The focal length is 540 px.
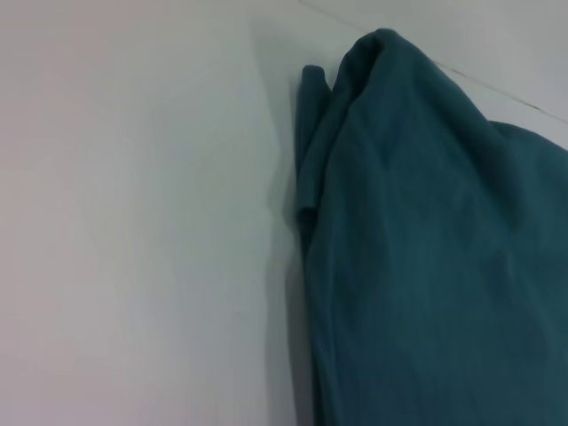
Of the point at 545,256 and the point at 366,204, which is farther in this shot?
the point at 545,256

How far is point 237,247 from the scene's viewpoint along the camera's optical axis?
9.33 inches

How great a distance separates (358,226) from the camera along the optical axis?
259 mm

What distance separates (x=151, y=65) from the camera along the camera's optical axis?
0.863 feet

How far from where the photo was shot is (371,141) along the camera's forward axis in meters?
0.28

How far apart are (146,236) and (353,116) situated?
0.426 ft

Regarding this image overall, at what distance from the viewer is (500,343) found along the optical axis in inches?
11.35

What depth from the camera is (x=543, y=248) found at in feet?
1.17

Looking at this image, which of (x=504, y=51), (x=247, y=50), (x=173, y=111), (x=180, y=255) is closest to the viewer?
(x=180, y=255)

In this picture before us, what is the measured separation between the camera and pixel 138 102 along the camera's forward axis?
24.7 centimetres

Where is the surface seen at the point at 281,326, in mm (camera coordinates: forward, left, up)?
(229, -1, -47)

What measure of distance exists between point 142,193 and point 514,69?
447 mm

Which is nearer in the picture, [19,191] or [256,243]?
[19,191]

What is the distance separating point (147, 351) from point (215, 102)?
0.14m

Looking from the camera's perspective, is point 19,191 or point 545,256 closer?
point 19,191

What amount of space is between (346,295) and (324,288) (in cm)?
1.2

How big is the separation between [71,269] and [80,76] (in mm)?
92

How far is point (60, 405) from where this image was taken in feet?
0.55

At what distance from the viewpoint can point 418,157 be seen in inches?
11.67

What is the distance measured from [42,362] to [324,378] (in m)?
0.11

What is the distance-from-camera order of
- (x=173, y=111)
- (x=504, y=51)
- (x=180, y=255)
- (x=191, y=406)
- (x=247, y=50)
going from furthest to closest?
(x=504, y=51) → (x=247, y=50) → (x=173, y=111) → (x=180, y=255) → (x=191, y=406)

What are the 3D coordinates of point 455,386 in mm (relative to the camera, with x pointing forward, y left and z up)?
(256, -83, -80)

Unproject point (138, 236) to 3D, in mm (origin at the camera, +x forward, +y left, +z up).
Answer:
(212, 55, -8)
